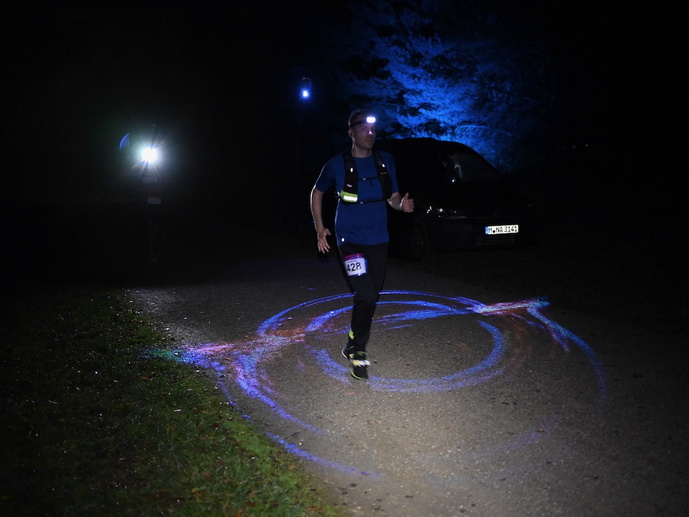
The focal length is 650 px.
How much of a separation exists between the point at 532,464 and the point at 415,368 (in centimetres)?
194

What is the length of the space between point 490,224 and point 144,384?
7.16 m

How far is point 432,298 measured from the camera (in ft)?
28.8

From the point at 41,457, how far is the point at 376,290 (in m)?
2.88

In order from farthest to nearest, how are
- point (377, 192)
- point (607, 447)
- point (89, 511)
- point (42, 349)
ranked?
point (42, 349), point (377, 192), point (607, 447), point (89, 511)

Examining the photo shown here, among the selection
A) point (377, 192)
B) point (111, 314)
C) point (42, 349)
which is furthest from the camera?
point (111, 314)

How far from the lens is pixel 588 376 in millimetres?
5547

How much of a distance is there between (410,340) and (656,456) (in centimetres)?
296

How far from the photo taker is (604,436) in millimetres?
4374

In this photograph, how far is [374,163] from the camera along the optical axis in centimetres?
560

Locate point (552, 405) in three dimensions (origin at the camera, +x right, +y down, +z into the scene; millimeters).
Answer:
(1565, 1104, 4925)

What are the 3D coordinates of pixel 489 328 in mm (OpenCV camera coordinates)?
(1583, 763, 7126)

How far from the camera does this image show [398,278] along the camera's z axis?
33.8 feet

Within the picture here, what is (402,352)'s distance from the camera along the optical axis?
20.8 ft

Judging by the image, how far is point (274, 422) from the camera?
15.4 feet

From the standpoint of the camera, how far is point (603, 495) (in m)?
3.64

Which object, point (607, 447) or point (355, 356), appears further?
point (355, 356)

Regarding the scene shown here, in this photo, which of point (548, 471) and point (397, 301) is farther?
point (397, 301)

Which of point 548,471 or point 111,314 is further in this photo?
point 111,314

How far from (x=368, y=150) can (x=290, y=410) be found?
7.41 ft

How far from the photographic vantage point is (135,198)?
33.9 meters

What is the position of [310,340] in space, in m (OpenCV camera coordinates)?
(-0.36, 0.86, 6.82)

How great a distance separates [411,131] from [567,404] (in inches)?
558
